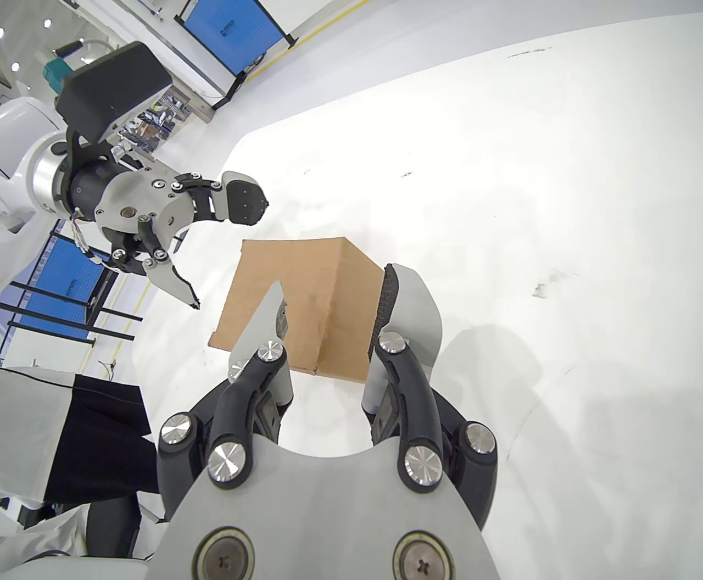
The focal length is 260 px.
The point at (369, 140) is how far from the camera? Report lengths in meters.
0.31

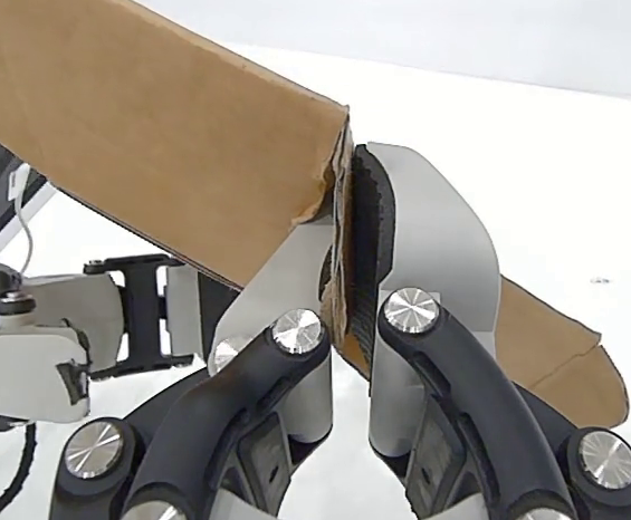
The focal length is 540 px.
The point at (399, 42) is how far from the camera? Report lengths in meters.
1.54

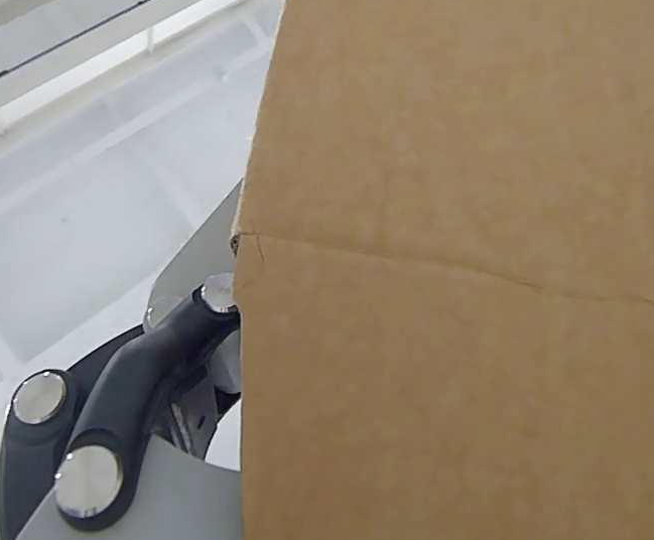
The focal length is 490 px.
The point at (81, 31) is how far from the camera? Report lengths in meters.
3.36

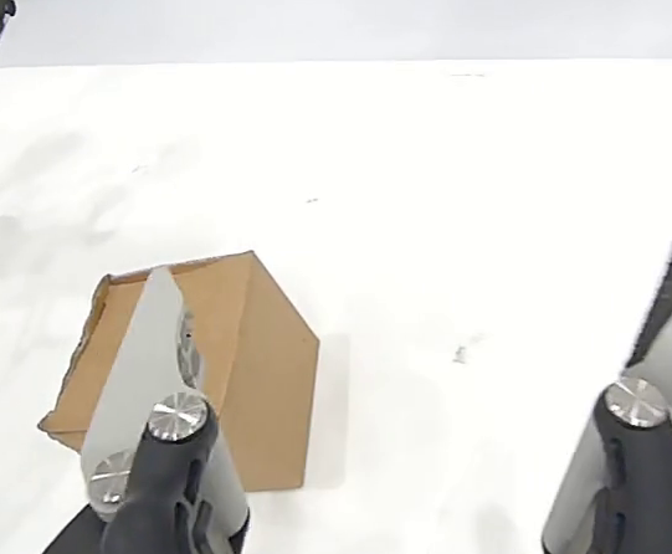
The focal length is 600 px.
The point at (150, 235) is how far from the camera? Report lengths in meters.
0.44

